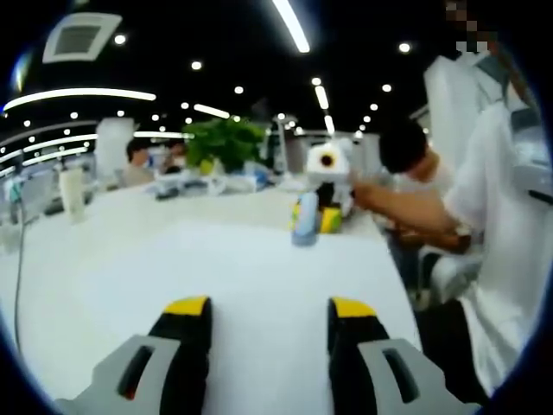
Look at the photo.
(1) depth from camera for the surface at [206, 115]
Measure in mm. No need to be exact. Leave out the unit.
Solution: 4568
(2) From this vantage point, how far off is the surface at [218, 337]? Measure in mm. No need to be exact. Leave out the unit.
Solution: 91
(3) Depth-wise, which is further back, the surface at [143, 305] or the surface at [299, 271]?
Solution: surface at [299, 271]
(4) The surface at [369, 112] and the surface at [144, 192]: which of them is farther from the lens?
Solution: surface at [369, 112]
